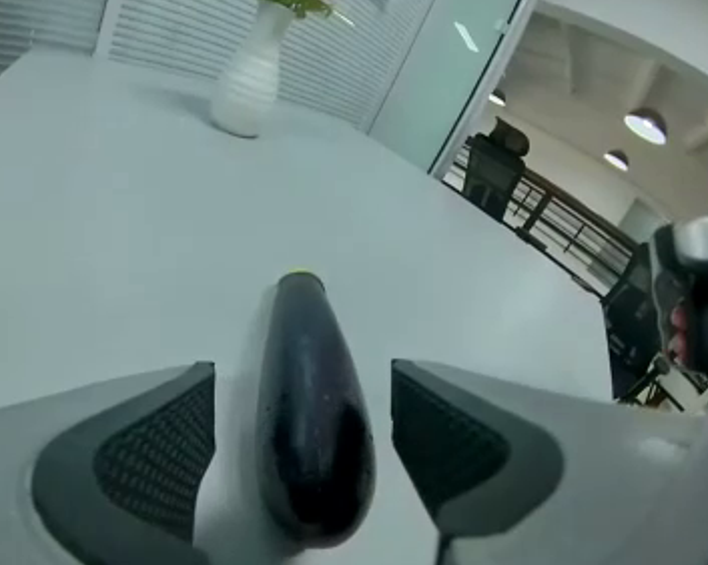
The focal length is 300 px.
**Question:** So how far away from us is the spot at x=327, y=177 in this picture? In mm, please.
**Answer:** roughly 443mm

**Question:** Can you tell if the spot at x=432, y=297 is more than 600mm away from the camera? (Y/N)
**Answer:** N

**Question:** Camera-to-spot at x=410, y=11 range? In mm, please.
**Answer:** roughly 949mm

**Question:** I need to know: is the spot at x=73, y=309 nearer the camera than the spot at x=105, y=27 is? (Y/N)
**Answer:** Y

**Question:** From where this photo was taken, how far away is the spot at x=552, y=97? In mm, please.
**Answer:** roughly 4071mm

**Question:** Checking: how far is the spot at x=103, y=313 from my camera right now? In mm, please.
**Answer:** roughly 128mm

